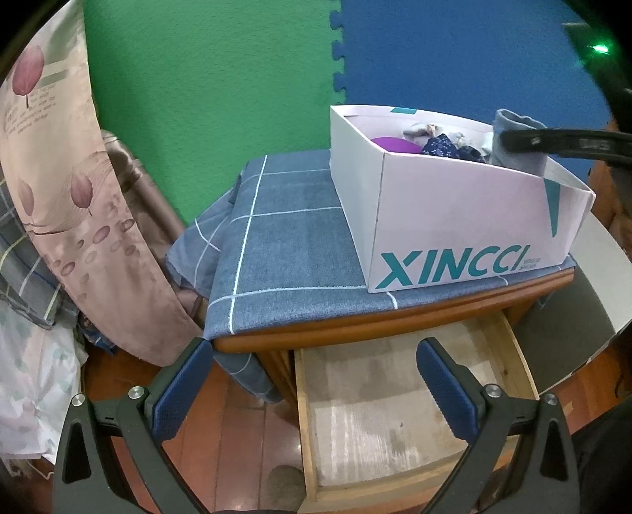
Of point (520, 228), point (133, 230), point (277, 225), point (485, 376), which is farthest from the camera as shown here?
point (133, 230)

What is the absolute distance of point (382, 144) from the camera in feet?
0.709

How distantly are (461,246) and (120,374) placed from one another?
38.80 inches

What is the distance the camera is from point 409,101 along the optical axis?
16.21 inches

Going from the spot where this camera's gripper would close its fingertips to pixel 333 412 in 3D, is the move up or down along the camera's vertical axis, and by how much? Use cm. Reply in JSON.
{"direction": "down", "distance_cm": 18.1}

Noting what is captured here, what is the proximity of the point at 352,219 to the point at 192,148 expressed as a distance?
0.487 meters

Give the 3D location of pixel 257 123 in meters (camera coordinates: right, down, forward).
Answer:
(-0.126, -0.322, 0.460)

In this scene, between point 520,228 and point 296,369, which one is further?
point 296,369

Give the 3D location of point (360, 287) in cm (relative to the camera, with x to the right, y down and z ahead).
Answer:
(3.7, 1.5, 19.7)

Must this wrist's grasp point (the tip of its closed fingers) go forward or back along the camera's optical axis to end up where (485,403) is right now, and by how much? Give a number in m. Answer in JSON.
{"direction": "back", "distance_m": 0.072}

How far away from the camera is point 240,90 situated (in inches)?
15.87

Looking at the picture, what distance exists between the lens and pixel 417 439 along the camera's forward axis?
0.274 meters

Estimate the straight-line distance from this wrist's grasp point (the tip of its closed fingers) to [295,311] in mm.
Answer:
51

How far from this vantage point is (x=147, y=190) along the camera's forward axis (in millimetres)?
504

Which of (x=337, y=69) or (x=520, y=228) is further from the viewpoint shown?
(x=337, y=69)

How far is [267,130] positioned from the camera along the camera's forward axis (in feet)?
1.553

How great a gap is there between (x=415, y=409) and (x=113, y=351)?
0.968 meters

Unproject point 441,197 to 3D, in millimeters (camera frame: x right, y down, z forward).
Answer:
(79, -44, 132)

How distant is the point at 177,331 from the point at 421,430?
0.581 m

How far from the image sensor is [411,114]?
0.911 feet

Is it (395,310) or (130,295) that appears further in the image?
(130,295)

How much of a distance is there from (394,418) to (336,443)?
0.312 feet

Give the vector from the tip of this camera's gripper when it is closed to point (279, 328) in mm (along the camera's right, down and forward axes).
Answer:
(-27, 11, 49)

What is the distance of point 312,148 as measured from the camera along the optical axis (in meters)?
0.507

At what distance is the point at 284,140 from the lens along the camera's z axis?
1.612ft

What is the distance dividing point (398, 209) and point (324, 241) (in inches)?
4.41

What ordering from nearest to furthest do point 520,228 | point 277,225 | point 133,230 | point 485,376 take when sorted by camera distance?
point 520,228, point 277,225, point 485,376, point 133,230
